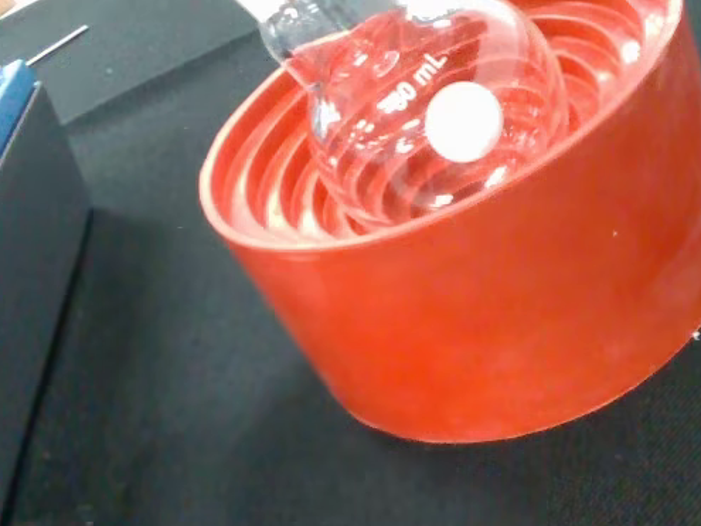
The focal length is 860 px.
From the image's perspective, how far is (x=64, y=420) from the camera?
22.0 centimetres

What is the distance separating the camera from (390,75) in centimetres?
15.5

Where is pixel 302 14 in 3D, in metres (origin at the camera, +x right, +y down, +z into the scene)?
(-0.009, -0.044, 0.156)

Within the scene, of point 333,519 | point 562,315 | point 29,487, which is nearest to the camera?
point 562,315

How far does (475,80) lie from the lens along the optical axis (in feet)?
0.498

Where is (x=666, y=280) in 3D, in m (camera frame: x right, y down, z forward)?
(0.052, 0.003, 0.142)

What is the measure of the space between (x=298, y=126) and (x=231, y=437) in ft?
0.226

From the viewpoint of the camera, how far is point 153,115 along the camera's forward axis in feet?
1.182

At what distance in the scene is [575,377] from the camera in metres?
0.143

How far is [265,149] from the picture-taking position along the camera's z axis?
0.602ft

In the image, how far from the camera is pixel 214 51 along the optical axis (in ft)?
1.277

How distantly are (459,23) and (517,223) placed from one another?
0.153 feet

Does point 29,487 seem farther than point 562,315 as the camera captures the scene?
Yes

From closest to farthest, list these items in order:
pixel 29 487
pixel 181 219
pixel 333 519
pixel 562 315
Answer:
pixel 562 315 → pixel 333 519 → pixel 29 487 → pixel 181 219

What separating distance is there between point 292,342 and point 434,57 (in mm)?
79

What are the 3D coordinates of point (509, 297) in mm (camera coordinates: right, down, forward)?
(24, 5, 132)

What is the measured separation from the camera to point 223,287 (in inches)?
9.22

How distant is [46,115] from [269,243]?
0.179 meters

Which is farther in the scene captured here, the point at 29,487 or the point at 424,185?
the point at 29,487

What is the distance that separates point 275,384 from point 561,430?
0.227 feet

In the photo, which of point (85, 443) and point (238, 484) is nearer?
point (238, 484)

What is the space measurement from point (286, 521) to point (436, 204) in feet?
0.213

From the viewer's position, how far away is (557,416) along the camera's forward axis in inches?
5.81
